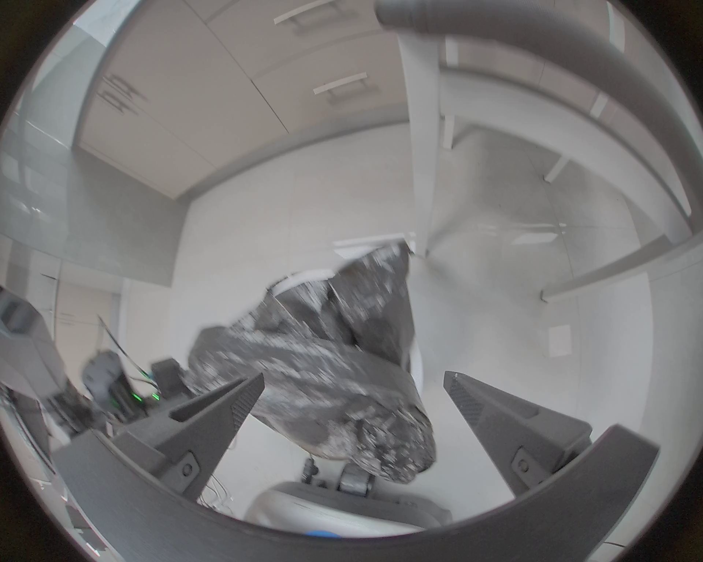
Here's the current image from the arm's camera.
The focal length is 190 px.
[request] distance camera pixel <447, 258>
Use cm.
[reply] 42.8 cm
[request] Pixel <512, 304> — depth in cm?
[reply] 36.4 cm
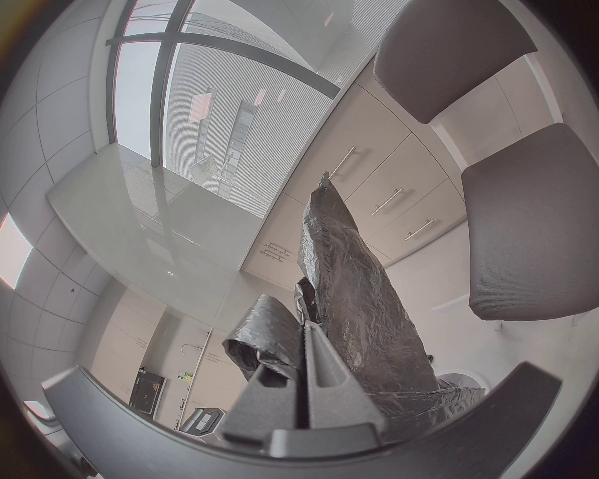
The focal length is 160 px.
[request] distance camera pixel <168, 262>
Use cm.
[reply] 90.1 cm
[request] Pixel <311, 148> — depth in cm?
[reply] 47.8 cm
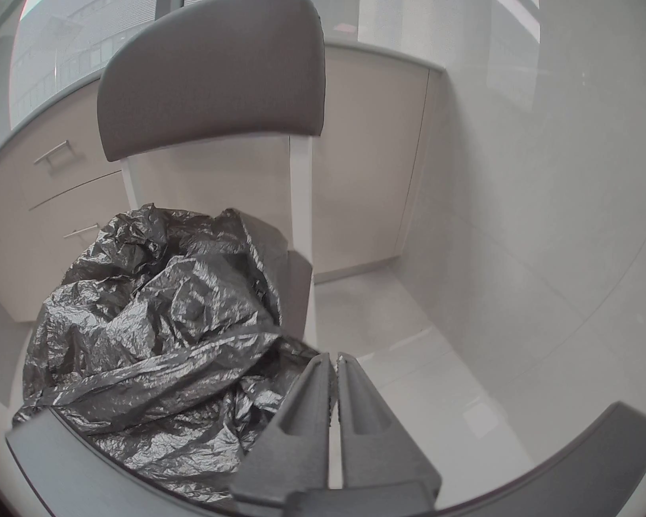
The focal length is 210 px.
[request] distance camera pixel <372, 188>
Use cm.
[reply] 57.3 cm
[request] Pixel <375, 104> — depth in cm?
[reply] 42.1 cm
